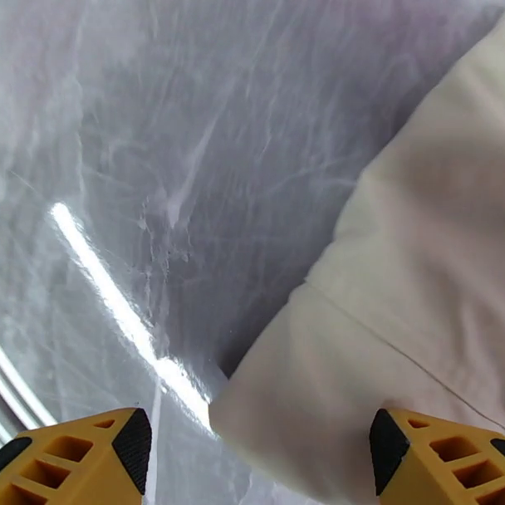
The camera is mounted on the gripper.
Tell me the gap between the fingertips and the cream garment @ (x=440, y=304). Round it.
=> 7 cm
